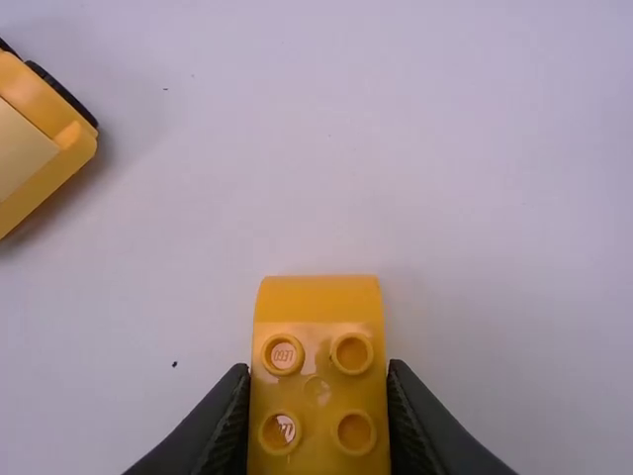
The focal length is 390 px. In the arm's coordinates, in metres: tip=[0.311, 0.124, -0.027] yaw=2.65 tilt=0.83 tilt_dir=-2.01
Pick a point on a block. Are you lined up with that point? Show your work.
Block: at (317, 396)
Going straight down, the gripper lands at: (320, 384)
Error right in the image ≈ 0.001 m
Error up in the image ≈ -0.003 m
Image right, in the arm's axes = (cos(yaw), sin(yaw)) = (cos(2.65), sin(2.65)) = (-0.882, 0.472)
Image up, in the arm's axes = (-sin(yaw), cos(yaw)) = (-0.472, -0.882)
Move = error right × image right + error up × image up = 0.001 × (-0.882, 0.472) + (-0.003) × (-0.472, -0.882) = (0.001, 0.003) m
Target = tip + move = (0.311, 0.124) + (0.001, 0.003) = (0.312, 0.127) m
Distance to move = √(0.001² + 0.003²) = 0.003 m
Lined up (within 0.02 m)? 0.003 < 0.02, so yes
